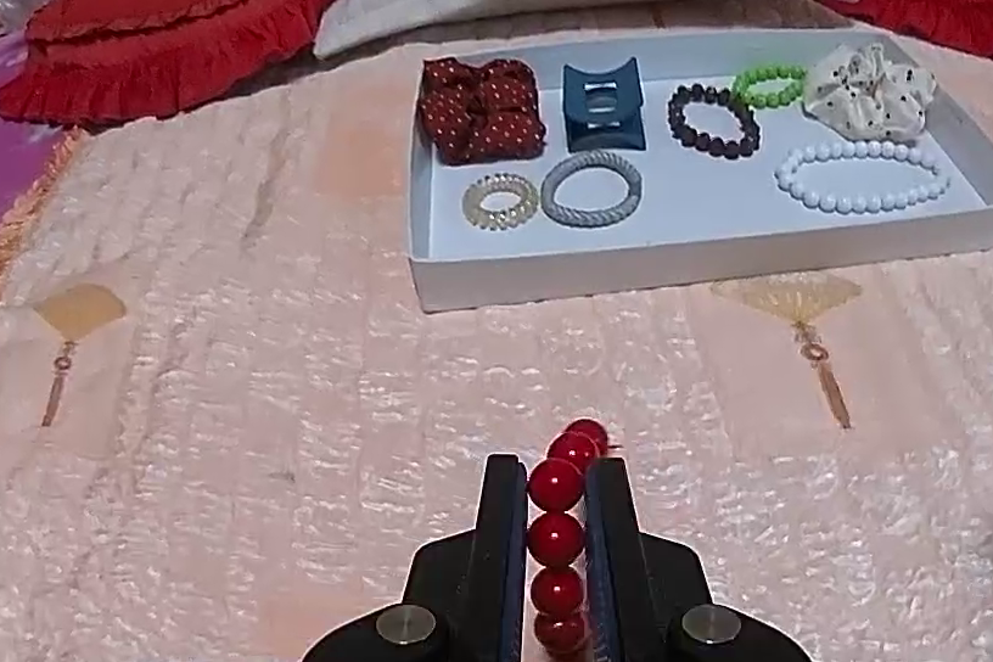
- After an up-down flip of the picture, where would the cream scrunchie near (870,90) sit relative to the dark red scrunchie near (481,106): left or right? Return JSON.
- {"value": "right"}
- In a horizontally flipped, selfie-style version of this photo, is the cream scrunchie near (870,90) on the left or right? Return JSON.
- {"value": "left"}
